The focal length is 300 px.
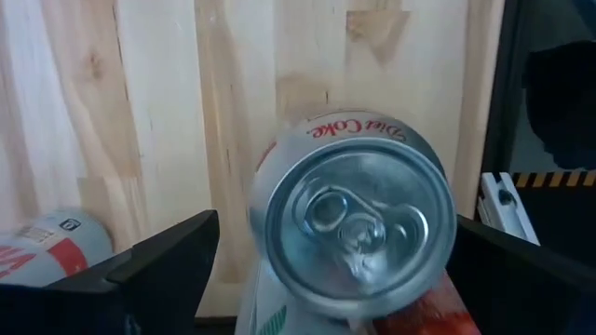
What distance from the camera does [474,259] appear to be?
86 millimetres

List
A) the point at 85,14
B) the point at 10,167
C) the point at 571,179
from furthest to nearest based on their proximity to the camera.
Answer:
the point at 571,179 > the point at 10,167 > the point at 85,14

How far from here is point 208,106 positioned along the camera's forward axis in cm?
19.2

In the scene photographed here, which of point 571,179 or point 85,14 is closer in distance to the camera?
point 85,14

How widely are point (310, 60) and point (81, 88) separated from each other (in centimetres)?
14.3

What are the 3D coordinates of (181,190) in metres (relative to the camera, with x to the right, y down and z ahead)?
(-0.082, 0.014, 0.205)

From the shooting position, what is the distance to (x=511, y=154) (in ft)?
0.685

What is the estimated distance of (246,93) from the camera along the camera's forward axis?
191 millimetres

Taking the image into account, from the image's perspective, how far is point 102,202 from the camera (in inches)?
8.06

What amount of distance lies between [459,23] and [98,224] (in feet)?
0.891

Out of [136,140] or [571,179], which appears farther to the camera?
[571,179]

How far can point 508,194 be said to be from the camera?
0.676 feet

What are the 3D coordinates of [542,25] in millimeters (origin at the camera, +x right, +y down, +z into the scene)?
(152, -91, 188)

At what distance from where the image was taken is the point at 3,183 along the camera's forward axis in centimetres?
19.8

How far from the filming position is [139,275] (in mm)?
63

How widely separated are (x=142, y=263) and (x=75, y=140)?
0.173 m

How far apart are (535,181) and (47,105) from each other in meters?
0.332

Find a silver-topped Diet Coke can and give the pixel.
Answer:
[349, 223]
